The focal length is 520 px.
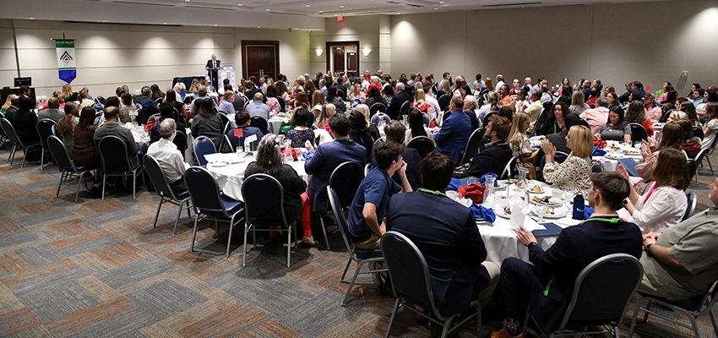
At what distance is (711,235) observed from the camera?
2.77 metres

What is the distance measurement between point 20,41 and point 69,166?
376 inches

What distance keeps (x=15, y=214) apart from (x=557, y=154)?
6403 mm

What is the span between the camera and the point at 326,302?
4059 mm

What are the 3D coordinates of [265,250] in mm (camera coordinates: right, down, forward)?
(-921, 804, 5109)

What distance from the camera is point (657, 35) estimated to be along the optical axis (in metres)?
14.5

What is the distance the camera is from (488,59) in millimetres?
17859

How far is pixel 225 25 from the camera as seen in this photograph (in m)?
17.5

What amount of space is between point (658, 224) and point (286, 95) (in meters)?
10.1

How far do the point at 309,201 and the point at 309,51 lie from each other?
695 inches

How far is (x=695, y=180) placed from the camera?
7.96 meters

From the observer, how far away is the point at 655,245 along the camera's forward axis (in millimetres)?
3008

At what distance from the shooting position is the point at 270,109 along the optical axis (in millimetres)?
10773

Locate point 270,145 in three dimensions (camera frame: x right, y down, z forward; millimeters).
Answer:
(-757, -199, 4441)

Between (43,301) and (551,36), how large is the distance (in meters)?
15.8

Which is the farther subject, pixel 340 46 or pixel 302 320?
pixel 340 46

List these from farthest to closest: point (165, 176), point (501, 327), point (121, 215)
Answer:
point (121, 215) → point (165, 176) → point (501, 327)

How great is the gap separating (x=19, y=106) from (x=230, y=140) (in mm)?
4190

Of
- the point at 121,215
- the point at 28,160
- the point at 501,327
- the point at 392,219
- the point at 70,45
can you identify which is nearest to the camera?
the point at 392,219

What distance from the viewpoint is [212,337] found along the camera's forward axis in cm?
359

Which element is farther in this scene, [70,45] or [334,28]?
[334,28]

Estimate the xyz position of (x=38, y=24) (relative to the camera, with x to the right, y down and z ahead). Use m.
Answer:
(-8.77, -3.94, 14.18)

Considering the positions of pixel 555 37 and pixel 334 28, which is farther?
pixel 334 28
